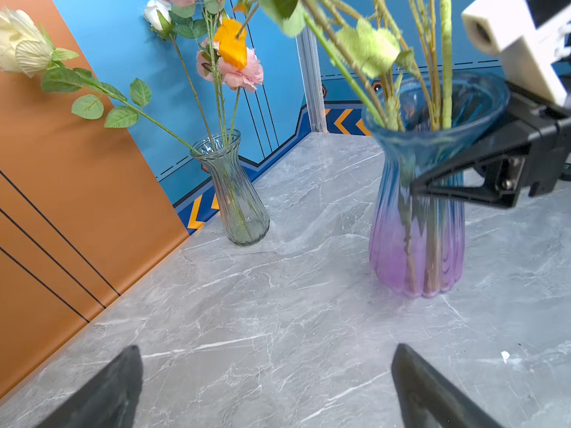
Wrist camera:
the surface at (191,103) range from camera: 0.598 metres
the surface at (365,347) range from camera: 0.360 metres
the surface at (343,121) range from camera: 0.905 metres
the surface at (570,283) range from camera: 0.365 metres
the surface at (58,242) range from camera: 0.457 metres
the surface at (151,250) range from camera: 0.607 metres
